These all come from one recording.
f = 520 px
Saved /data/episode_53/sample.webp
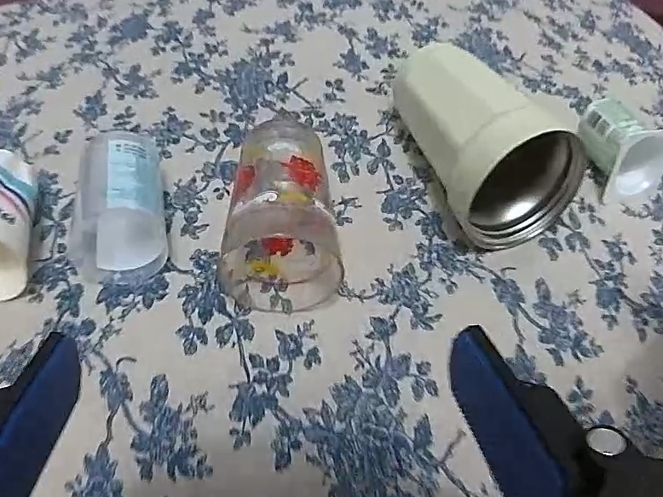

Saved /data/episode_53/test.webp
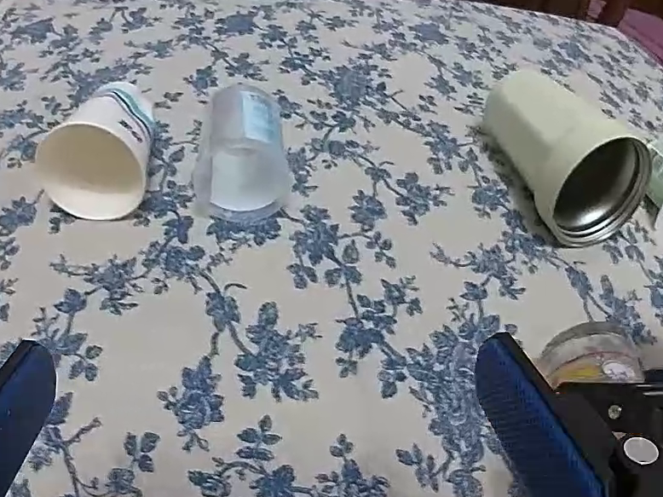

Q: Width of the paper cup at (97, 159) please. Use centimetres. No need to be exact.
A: 9
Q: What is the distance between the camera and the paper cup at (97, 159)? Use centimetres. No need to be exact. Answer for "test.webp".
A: 31
